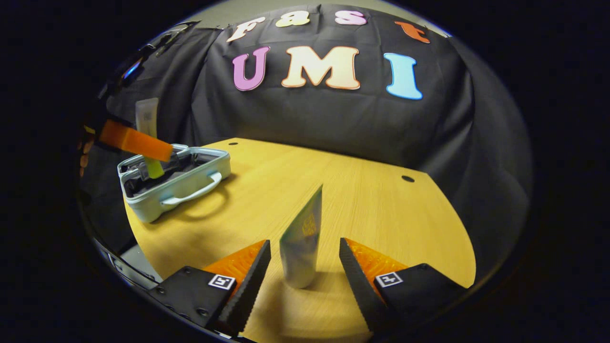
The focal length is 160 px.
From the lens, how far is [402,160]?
2.065 feet

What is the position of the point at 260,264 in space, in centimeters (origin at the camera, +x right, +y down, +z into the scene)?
(-3.6, 8.1, 10.0)

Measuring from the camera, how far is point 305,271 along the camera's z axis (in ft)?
0.416

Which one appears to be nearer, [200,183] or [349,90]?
[200,183]

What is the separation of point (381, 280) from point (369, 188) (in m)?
0.383

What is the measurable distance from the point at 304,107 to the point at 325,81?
18.3 centimetres

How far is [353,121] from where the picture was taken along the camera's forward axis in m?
0.630

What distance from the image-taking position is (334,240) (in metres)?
0.240

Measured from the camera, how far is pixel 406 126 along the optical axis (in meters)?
0.553

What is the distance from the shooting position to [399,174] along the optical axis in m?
0.539

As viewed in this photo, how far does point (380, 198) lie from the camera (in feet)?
1.211

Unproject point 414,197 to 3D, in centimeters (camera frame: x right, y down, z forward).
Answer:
(33.3, 7.5, 37.9)

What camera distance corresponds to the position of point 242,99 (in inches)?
28.94

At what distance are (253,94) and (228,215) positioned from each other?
2.475 feet

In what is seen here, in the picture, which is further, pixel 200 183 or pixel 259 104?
pixel 259 104

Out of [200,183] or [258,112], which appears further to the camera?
[258,112]

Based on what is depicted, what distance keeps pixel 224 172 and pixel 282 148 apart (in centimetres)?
37.8
